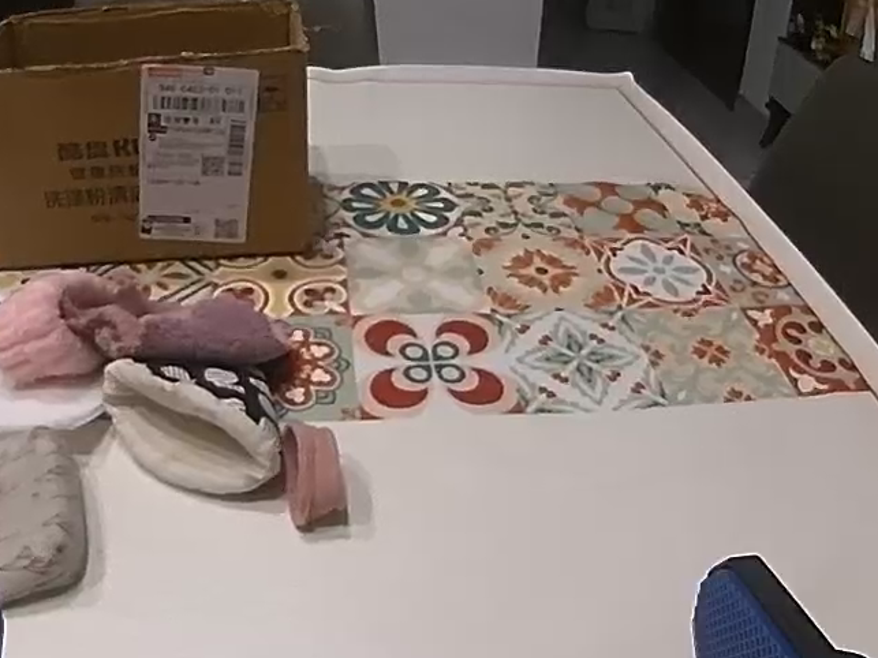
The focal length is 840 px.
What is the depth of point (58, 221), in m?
0.55
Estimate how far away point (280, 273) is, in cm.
57.1
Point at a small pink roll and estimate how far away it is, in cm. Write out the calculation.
Pixel: (316, 489)
Edge pixels: (307, 425), (318, 522)
Size in the image = √((318 − 307)² + (522 − 425)²) = 98 px
Real size ≈ 4.6 cm
Distance from the camera = focal length × real size / size in the image = 840 × 4.6 / 98 = 39.4 cm
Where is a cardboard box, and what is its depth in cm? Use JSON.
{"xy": [58, 89], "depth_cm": 49.5}
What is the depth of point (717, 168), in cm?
71.9
